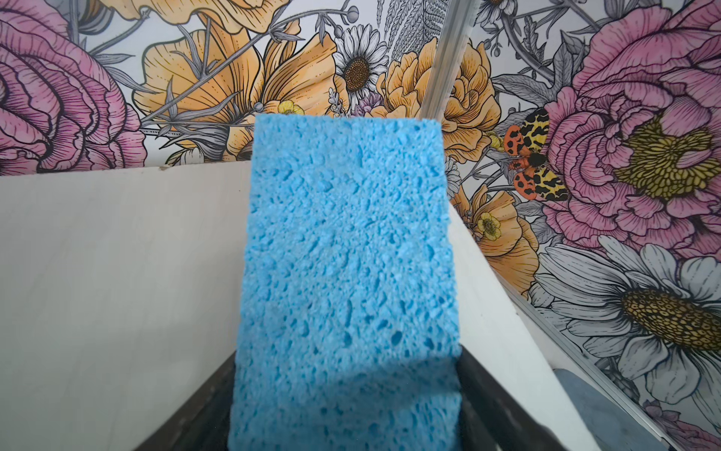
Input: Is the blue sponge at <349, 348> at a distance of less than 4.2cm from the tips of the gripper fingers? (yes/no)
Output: Yes.
